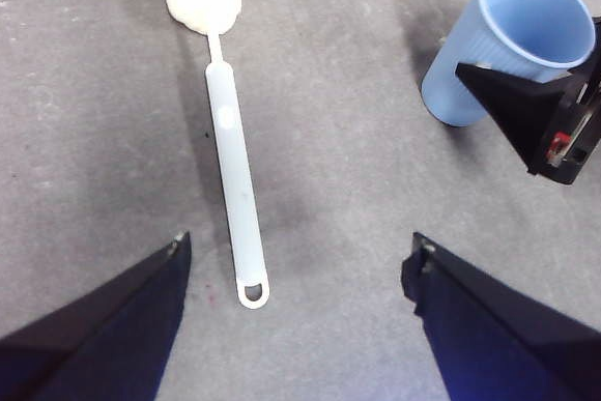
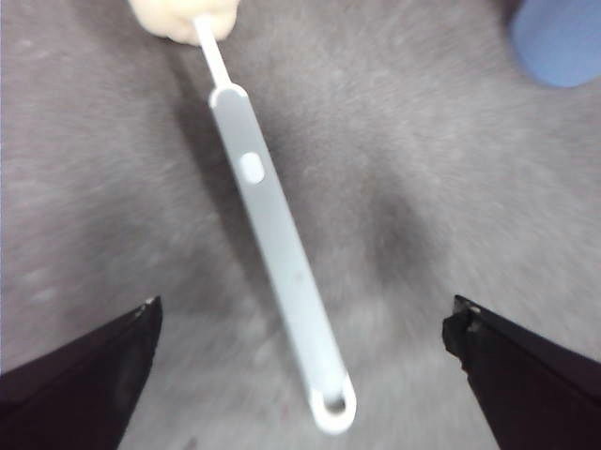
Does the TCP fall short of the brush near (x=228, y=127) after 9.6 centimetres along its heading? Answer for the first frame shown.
Yes
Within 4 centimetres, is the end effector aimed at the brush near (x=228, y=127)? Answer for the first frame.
No
